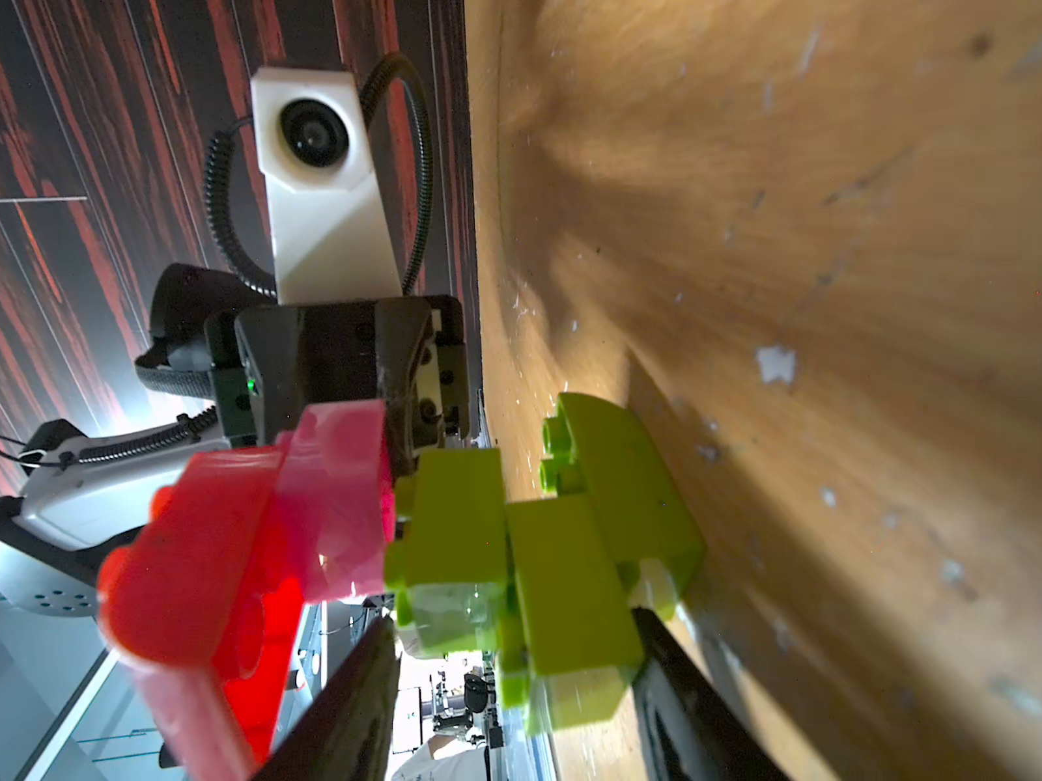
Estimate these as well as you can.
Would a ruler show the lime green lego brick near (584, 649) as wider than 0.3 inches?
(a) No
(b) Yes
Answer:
b
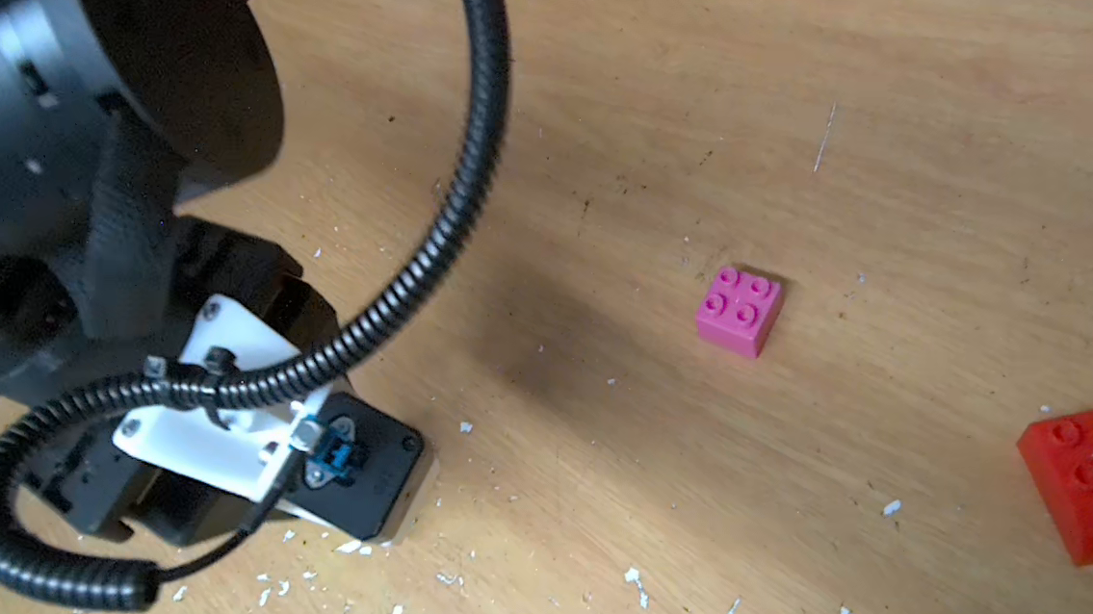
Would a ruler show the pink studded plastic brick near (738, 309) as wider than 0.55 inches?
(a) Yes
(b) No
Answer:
a
